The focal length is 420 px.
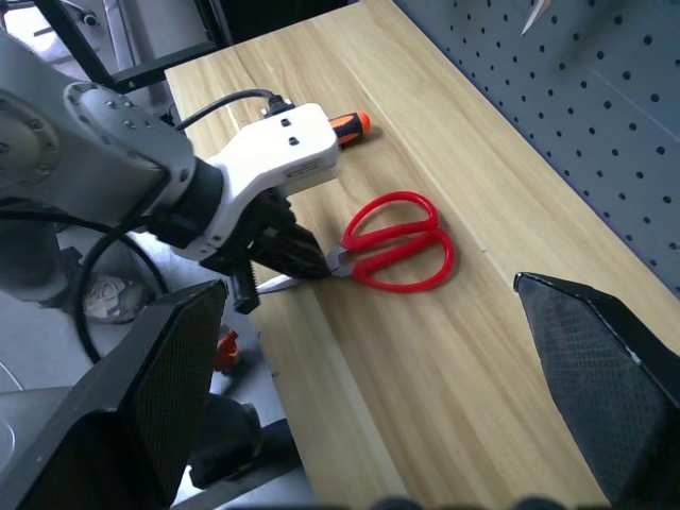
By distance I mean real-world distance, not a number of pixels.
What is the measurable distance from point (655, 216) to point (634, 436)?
0.288m

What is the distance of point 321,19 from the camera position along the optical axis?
515mm

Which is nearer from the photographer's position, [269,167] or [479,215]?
[269,167]

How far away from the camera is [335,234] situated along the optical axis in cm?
35.6

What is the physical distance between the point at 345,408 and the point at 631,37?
294mm

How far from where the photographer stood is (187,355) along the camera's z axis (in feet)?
0.260

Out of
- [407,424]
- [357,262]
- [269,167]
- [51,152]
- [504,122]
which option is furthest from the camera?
[504,122]

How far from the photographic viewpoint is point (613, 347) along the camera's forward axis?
6.9 cm

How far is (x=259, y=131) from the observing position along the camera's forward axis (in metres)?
0.242

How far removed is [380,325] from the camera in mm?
311

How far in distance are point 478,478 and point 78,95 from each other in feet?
0.984

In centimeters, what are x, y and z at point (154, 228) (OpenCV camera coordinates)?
(-9.6, -1.5, 22.3)

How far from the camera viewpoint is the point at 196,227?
0.750 ft

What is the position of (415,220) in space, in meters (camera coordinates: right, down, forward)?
(0.068, -0.030, 0.352)

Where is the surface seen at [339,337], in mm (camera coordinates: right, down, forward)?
(3, 60, 310)

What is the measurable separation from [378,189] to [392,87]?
0.448 feet

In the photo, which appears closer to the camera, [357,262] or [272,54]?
[357,262]

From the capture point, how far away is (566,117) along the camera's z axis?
327mm

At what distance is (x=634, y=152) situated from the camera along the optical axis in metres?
0.281

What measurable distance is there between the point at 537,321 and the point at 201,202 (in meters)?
0.183

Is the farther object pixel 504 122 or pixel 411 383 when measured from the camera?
pixel 504 122

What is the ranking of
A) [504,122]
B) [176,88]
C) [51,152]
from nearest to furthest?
[51,152]
[504,122]
[176,88]

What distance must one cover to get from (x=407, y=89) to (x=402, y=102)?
0.021 meters
